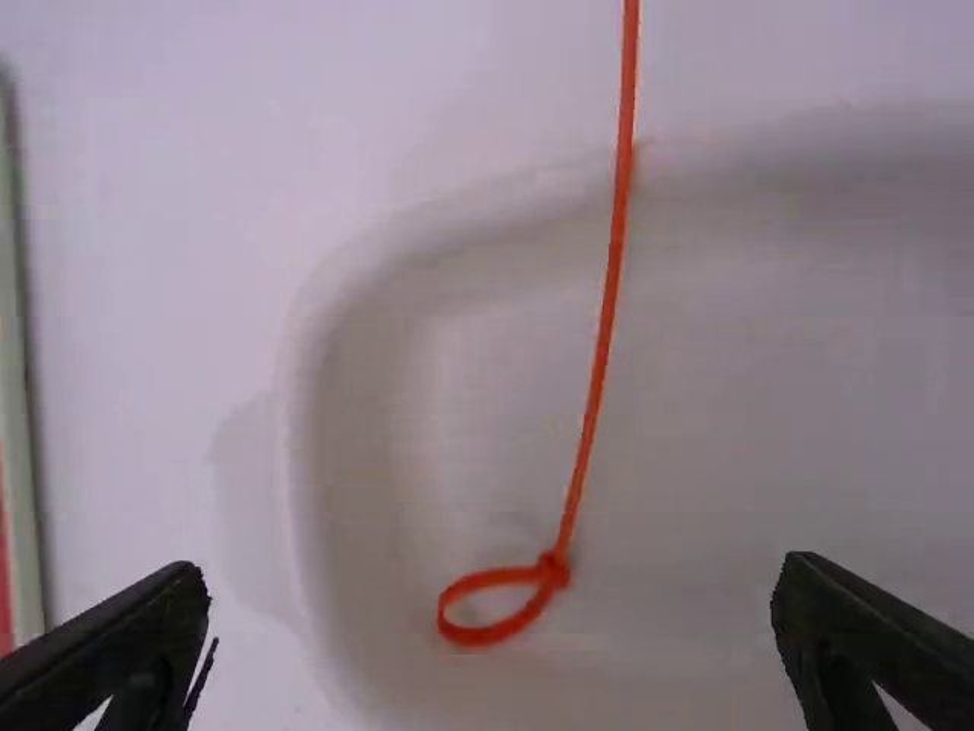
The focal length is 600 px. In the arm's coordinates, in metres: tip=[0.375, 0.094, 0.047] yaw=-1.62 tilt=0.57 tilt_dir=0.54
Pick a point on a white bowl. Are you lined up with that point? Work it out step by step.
White bowl: pixel (761, 383)
Going straight down, the gripper lands at: (592, 496)
Gap right in the image ≈ 0.045 m
Gap up in the image ≈ 0.032 m
Image right, in the arm's axes = (cos(yaw), sin(yaw)) = (cos(-1.62), sin(-1.62)) = (-0.049, -0.999)
Image up, in the arm's axes = (-sin(yaw), cos(yaw)) = (0.999, -0.049)
Move = gap right · image right + gap up · image up = 0.045 · (-0.049, -0.999) + 0.032 · (0.999, -0.049) = (0.030, -0.047) m
Target = tip + move = (0.375, 0.094) + (0.030, -0.047) = (0.405, 0.047) m
Distance to move = √(0.030² + (-0.047)²) = 0.056 m
Lined up (within 0.02 m)? 0.056 ≥ 0.02, so no
